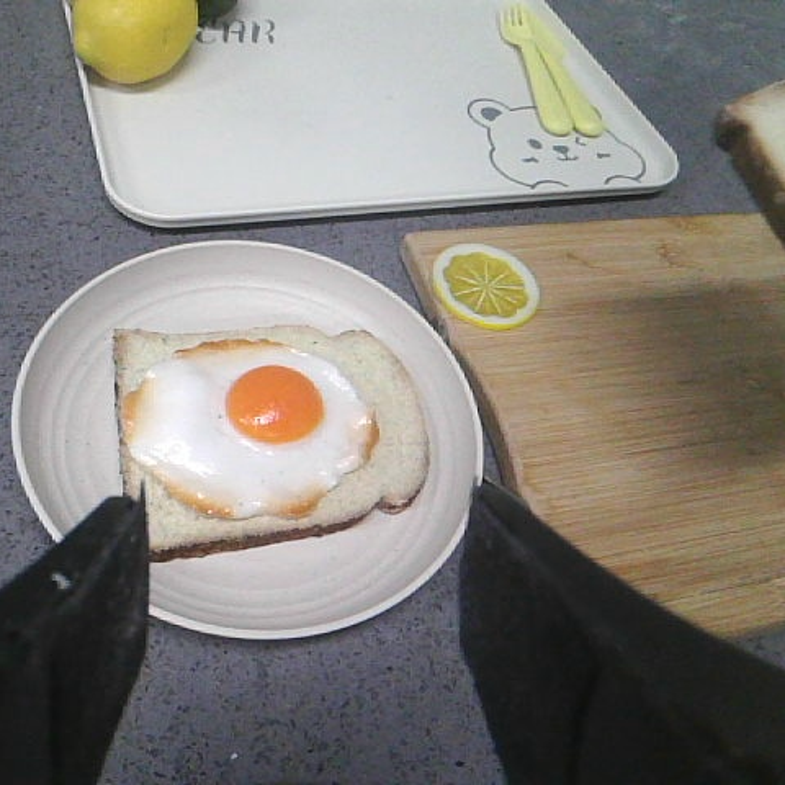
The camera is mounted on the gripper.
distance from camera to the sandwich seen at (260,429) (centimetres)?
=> Approximately 33.4 cm.
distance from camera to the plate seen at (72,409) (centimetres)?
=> Approximately 34.7 cm.
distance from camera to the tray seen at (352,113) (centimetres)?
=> Approximately 52.6 cm.
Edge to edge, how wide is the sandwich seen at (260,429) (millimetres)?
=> Approximately 132 mm.
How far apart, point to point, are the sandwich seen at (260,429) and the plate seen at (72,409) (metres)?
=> Approximately 0.083 m.
